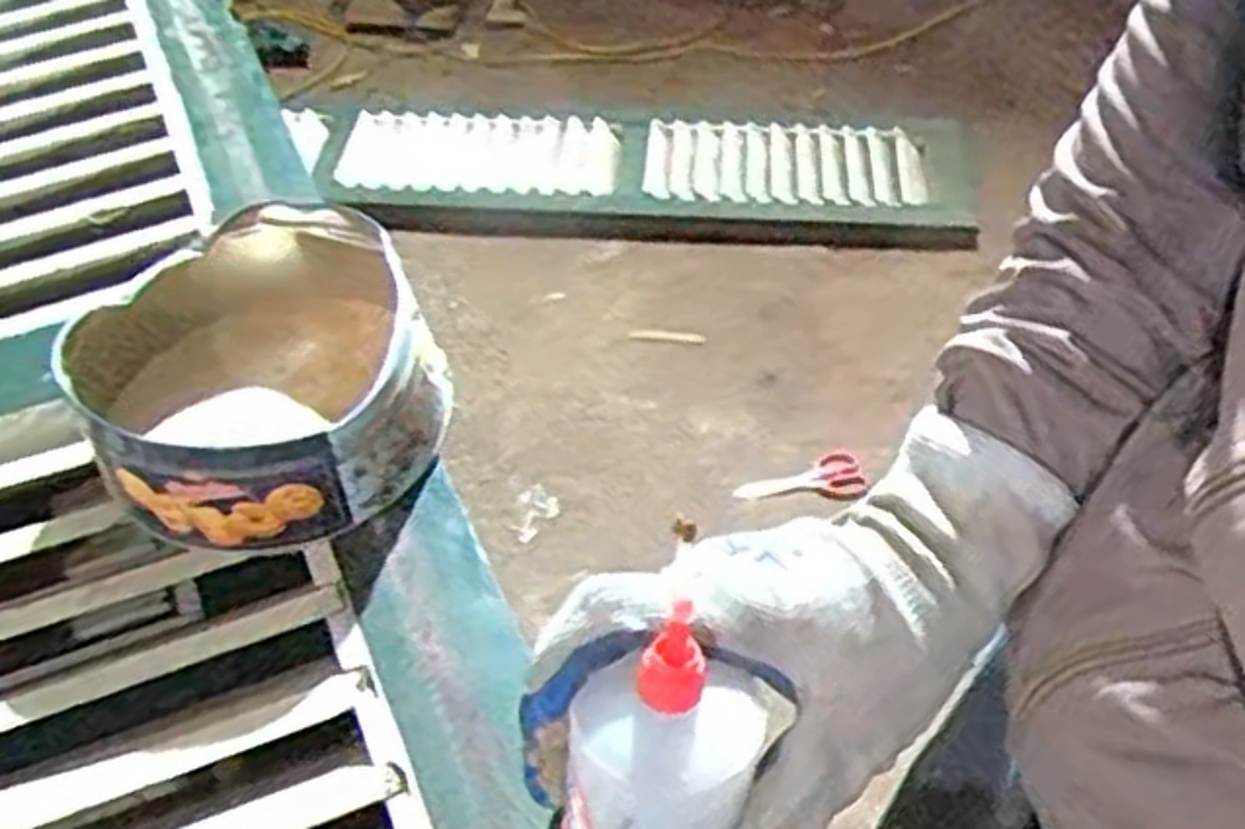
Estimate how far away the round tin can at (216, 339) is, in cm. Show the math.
Opposite edges: (95, 463), (421, 308)
Real span ≈ 15.1 cm
Span in pixels = sqrt((421 - 95)^2 + (463 - 308)^2) = 361 px
Focal length ≈ 1240 px
Distance = focal length * real span / span in pixels = 1240 * 15.1 / 361 = 51.9 cm
